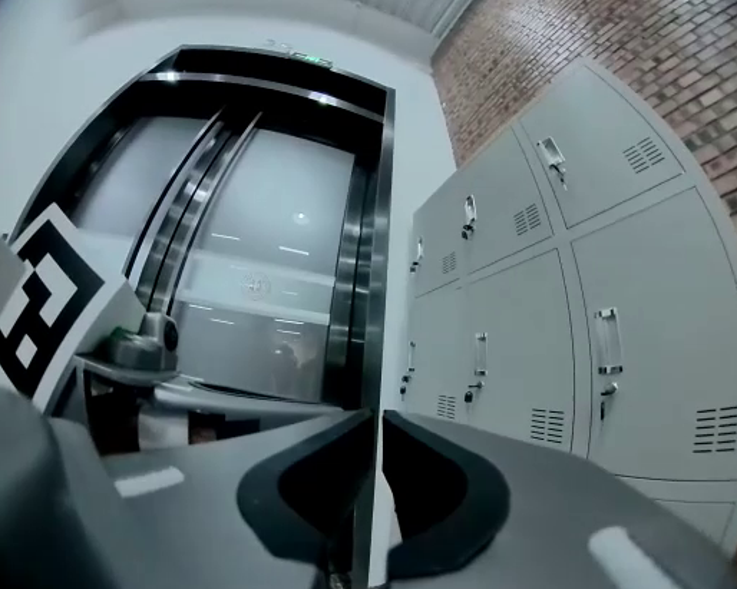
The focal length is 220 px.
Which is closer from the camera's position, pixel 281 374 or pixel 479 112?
pixel 281 374

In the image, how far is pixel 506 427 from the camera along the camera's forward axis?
0.359 meters

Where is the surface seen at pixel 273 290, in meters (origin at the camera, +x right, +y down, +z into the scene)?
(-0.425, -0.021, 0.932)

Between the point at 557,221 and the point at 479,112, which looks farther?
the point at 479,112

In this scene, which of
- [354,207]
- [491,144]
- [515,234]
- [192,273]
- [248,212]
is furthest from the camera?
[354,207]

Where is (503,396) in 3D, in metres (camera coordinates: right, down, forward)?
(0.294, 0.221, 0.391)

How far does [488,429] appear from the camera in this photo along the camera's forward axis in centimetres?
40.0

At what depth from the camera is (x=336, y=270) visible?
1.060 metres

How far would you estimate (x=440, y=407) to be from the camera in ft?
1.841

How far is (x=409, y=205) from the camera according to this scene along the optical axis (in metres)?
1.068

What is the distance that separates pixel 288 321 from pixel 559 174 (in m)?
1.033

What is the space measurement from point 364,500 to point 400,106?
240.6cm

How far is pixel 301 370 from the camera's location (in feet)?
2.874

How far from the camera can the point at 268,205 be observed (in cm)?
103.5

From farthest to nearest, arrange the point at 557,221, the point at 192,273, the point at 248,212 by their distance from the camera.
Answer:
the point at 248,212 > the point at 192,273 > the point at 557,221

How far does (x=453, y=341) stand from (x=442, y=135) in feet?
5.724

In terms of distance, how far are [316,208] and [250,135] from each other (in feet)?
2.241

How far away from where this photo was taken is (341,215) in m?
1.164

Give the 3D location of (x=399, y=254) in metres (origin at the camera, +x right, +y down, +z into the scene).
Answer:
(0.136, -0.179, 0.947)

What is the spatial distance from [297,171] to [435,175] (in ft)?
2.746

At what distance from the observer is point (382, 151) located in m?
1.119

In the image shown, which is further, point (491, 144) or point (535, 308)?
point (491, 144)

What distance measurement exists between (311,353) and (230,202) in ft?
2.803
